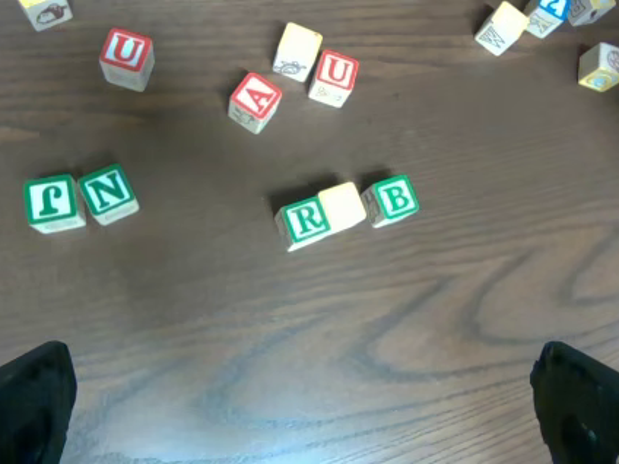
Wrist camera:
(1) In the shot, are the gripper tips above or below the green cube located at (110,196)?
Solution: below
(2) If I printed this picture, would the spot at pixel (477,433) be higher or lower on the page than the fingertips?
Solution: lower
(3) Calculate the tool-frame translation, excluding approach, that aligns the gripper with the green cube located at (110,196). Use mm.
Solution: 126 left; 63 down
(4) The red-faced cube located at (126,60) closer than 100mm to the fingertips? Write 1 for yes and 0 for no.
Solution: 0
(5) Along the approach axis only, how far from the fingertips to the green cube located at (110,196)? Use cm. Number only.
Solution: 21.4
